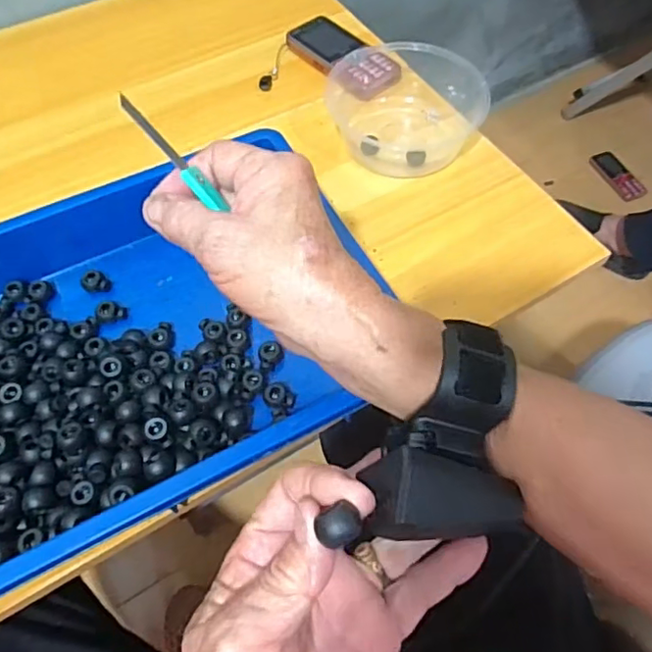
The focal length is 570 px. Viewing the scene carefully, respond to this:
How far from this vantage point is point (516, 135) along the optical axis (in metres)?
1.26

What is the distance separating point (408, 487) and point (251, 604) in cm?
7.3

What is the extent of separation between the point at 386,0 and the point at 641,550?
917 mm

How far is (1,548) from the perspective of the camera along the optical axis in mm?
329

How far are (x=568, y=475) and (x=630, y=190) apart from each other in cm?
110.3

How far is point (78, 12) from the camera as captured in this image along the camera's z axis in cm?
66.0

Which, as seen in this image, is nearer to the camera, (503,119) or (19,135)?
(19,135)

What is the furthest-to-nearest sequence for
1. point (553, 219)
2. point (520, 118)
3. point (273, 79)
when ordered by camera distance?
point (520, 118), point (273, 79), point (553, 219)

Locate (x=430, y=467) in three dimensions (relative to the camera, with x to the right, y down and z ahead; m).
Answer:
(0.043, 0.057, 0.234)

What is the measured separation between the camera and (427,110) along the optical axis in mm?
549

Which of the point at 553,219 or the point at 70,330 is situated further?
the point at 553,219

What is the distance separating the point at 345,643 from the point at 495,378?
129 mm

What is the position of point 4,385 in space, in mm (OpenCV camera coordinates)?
(-214, 39, 390)

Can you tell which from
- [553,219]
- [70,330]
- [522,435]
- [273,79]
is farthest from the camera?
[273,79]

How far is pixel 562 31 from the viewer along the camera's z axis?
1.25 meters

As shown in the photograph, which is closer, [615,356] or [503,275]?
[503,275]

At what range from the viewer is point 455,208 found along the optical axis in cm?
49.6

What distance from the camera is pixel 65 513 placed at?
0.35 meters

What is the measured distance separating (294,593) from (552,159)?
120.8 centimetres

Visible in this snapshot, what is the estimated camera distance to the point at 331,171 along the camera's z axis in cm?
52.2

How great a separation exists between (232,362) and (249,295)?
15.4cm

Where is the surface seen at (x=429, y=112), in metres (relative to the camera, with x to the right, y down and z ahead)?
(0.104, -0.213, 0.549)

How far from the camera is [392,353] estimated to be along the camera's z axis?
25.4 centimetres
